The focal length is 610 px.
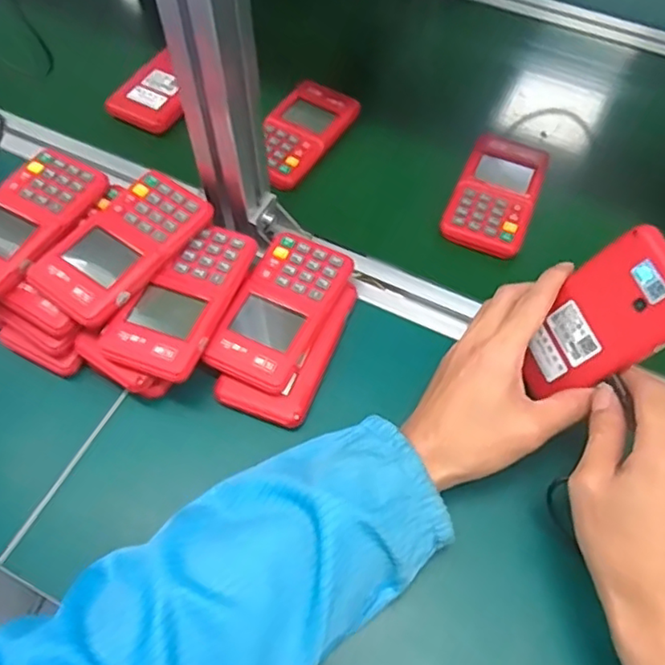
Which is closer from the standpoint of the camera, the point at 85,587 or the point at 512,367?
the point at 85,587

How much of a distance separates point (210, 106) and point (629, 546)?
14.40 inches

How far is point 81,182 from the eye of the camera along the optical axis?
475 mm

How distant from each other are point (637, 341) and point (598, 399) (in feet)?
0.145

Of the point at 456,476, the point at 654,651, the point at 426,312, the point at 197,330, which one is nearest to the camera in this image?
the point at 654,651

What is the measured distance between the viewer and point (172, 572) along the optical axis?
329 millimetres

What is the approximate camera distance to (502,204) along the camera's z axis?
530mm

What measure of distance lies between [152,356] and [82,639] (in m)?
0.177

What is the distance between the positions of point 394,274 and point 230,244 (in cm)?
14.4

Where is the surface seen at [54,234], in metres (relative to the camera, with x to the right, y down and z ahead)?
(-0.206, -0.073, 0.449)

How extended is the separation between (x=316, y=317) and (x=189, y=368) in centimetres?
9.9

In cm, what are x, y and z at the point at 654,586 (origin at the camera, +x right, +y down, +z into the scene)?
(16.9, 13.3, 31.8)

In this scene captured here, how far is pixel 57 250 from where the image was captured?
0.444 m

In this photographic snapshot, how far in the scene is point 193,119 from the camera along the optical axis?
0.422 metres

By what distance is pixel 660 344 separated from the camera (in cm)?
35.9

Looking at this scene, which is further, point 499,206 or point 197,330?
point 499,206

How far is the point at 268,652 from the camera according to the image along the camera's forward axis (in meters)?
0.331

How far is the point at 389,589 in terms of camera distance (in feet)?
1.219

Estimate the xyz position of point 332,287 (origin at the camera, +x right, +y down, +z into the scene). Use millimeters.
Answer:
(0, -34, 467)

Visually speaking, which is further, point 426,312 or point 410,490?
point 426,312

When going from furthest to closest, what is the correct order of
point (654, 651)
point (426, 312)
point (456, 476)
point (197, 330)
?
point (426, 312), point (197, 330), point (456, 476), point (654, 651)

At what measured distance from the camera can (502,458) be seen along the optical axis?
37.7 cm
